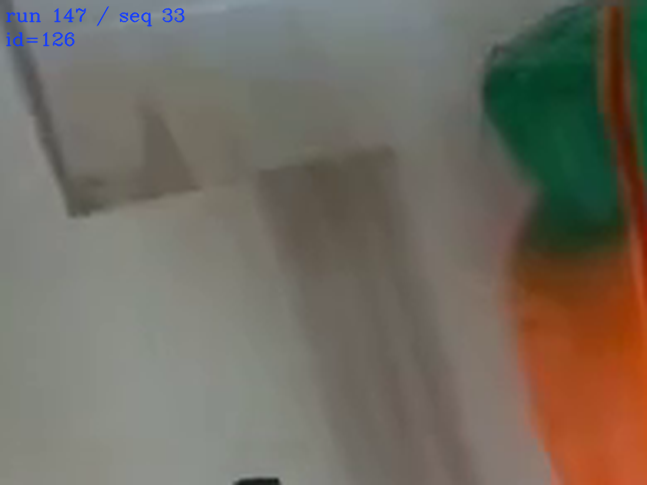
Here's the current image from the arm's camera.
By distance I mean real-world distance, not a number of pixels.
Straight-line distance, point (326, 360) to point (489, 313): 0.024m.
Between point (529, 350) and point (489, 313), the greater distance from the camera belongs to point (489, 313).
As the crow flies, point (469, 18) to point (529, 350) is 0.042m.
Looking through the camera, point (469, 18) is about 0.138m away.
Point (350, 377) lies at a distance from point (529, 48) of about 0.054m.
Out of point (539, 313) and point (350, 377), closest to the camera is point (539, 313).
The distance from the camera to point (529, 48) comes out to 0.129m.
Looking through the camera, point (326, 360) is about 0.154m away.
